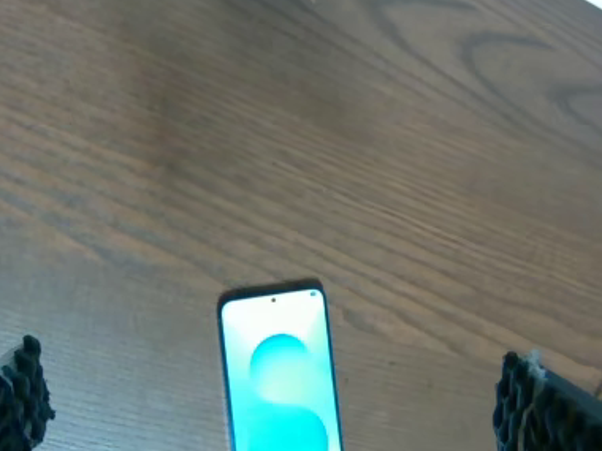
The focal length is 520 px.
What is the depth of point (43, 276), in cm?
30.5
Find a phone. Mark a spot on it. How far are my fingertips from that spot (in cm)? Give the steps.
Where the fingertips would meet: at (271, 390), depth: about 9.5 cm
Phone: at (274, 317), depth: about 34.2 cm
Ahead = object depth - fingertip depth = 34.2 - 9.5 = 24.7 cm
Right of the fingertips: about 0.0 cm
Down from the fingertips: about 3.9 cm
Total distance = sqrt(ahead^2 + right^2 + down^2) = sqrt(24.7^2 + 0.0^2 + 3.9^2) = 25.0 cm
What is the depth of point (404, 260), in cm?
38.8
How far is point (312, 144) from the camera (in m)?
0.372
